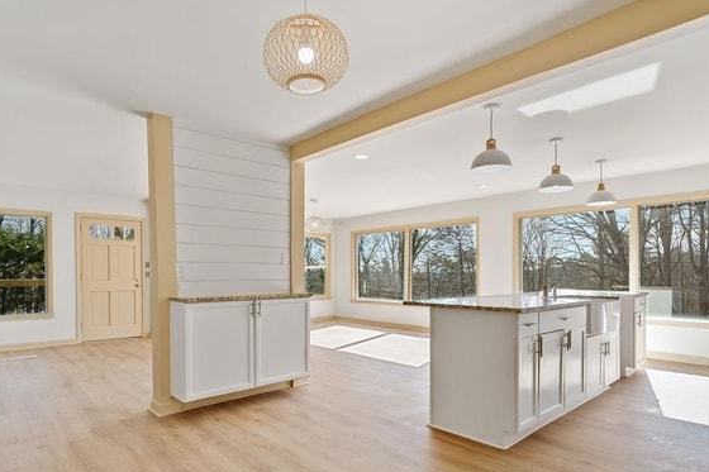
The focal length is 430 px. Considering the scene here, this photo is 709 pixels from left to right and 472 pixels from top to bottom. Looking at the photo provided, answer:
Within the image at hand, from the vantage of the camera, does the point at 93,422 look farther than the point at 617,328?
No

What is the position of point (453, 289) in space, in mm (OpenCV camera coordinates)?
(1871, 1000, 8057)

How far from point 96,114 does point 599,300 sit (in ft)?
15.3

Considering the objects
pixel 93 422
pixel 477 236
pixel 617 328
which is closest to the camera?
pixel 93 422

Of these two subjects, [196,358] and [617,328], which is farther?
[617,328]

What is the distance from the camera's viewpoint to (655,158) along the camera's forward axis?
4877 mm

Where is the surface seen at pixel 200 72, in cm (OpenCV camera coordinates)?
(-101, -108, 294)

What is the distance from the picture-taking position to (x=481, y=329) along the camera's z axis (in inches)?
113

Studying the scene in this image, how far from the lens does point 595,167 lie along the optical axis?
5273 mm

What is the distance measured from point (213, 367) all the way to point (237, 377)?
0.24m

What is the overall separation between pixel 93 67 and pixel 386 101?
1982 millimetres

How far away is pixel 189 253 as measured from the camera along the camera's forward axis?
3879 mm

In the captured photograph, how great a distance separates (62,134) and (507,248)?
6.12m

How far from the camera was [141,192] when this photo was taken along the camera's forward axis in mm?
7321

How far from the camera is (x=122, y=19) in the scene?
91.8 inches

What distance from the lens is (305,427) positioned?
10.5ft

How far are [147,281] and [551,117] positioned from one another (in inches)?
276

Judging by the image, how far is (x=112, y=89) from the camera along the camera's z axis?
3214 mm

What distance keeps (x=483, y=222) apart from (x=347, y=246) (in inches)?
139

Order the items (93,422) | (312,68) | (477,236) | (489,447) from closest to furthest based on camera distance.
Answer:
(312,68) < (489,447) < (93,422) < (477,236)

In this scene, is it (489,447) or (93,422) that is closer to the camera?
(489,447)

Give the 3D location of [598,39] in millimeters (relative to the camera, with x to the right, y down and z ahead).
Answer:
(1267, -1017, 2238)

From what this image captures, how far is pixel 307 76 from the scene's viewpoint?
1940mm
